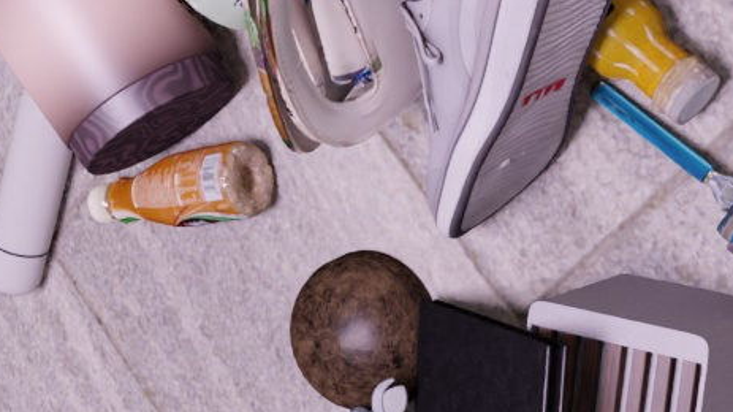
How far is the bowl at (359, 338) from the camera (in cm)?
106.1
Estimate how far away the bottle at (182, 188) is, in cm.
113.5
